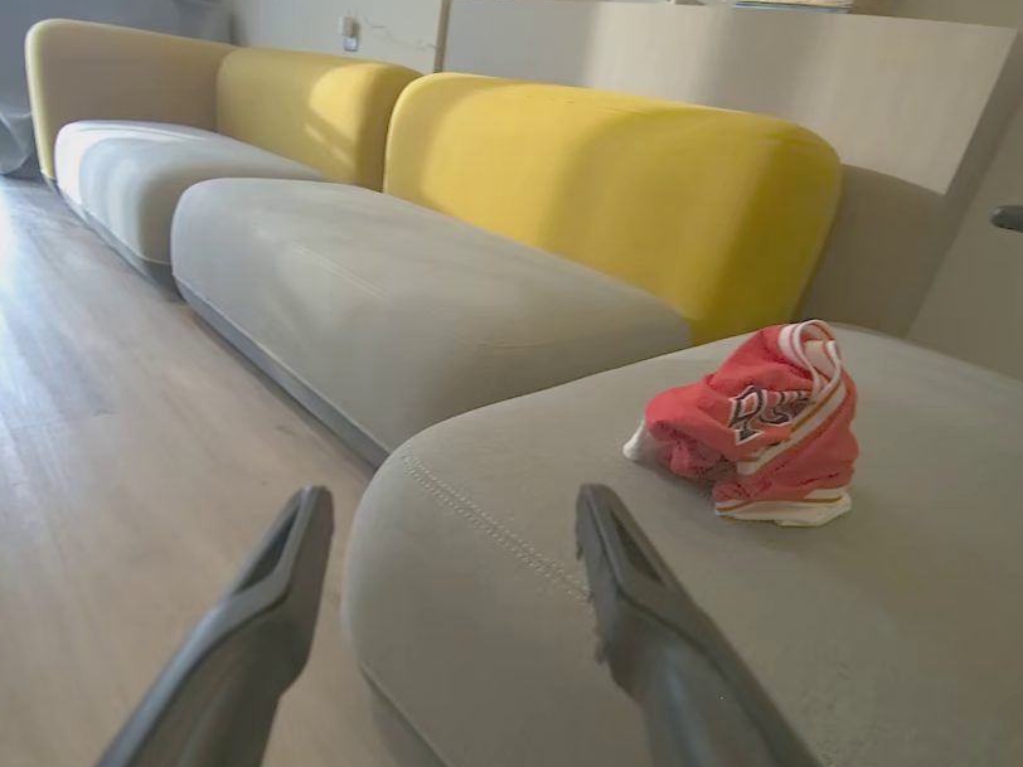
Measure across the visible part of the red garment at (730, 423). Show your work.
Actual size ~ 14.0 cm
Edge pixels: (643, 423), (849, 423)
Size in pixels = 849 - 643 = 206 px
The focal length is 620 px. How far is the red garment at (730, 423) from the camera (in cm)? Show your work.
Depth = focal length * actual size / size in pixels = 620 * 14.0 / 206 = 42.1 cm
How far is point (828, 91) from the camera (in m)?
1.203
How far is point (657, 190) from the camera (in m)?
1.159
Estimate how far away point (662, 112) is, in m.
1.170
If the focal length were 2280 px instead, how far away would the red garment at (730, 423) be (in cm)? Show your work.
Depth = focal length * actual size / size in pixels = 2280 * 14.0 / 206 = 155.0 cm
